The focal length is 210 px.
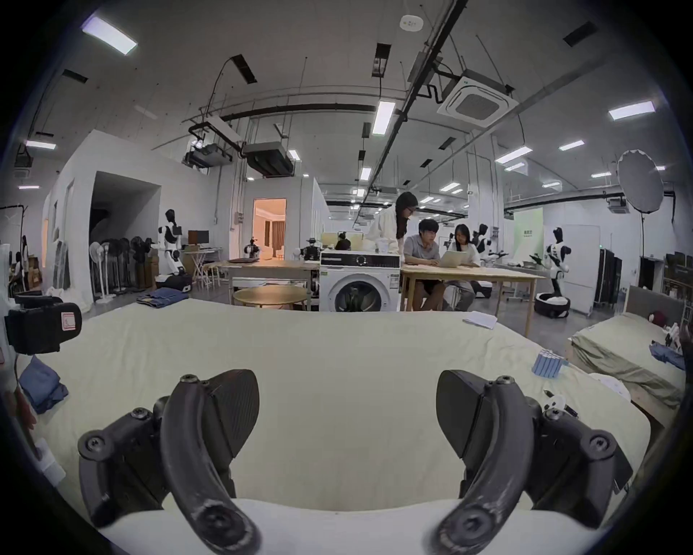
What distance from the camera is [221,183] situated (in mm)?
5123

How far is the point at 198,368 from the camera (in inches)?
16.20

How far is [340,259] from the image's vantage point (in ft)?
4.717

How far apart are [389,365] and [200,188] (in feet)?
21.824

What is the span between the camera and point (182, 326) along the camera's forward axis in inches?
24.79

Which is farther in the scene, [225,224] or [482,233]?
[225,224]

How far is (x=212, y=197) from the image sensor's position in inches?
202.67

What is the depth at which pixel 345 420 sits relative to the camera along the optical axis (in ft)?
1.069

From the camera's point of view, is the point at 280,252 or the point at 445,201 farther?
the point at 445,201

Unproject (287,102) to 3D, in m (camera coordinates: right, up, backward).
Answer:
(-1.607, 4.783, -4.103)

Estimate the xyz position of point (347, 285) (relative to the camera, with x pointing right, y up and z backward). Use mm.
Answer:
(10, -61, -1493)

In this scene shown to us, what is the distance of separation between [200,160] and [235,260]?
5.145m

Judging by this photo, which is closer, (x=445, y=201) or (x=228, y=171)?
(x=228, y=171)

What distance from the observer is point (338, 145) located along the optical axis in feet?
23.812

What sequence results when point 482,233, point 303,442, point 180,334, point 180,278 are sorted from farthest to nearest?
1. point 482,233
2. point 180,278
3. point 180,334
4. point 303,442

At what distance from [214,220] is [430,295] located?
613.5 centimetres

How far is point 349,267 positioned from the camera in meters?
1.443

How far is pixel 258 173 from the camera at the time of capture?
602.4 centimetres

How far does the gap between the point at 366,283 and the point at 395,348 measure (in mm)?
878

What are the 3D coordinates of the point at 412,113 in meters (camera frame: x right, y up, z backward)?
(2.020, 4.977, -4.744)

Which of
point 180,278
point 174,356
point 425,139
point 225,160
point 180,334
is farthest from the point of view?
point 425,139

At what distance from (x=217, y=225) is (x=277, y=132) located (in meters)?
4.085

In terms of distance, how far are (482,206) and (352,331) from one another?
6.807 metres
